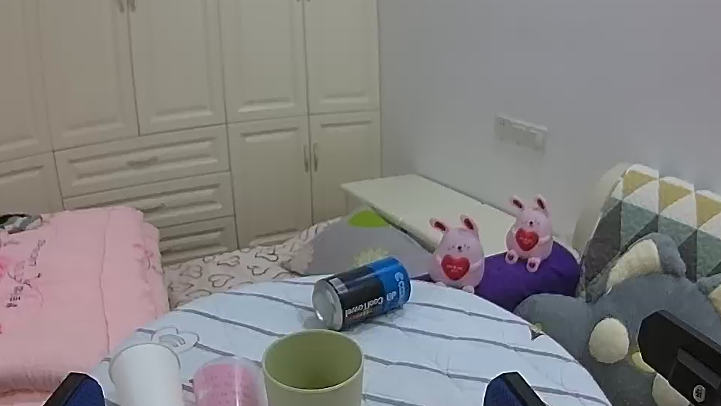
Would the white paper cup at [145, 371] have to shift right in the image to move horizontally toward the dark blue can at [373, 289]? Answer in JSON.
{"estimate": "yes"}

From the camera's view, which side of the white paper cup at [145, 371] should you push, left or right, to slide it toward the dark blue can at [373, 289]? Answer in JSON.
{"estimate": "left"}

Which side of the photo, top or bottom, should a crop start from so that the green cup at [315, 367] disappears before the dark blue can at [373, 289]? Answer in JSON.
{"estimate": "bottom"}

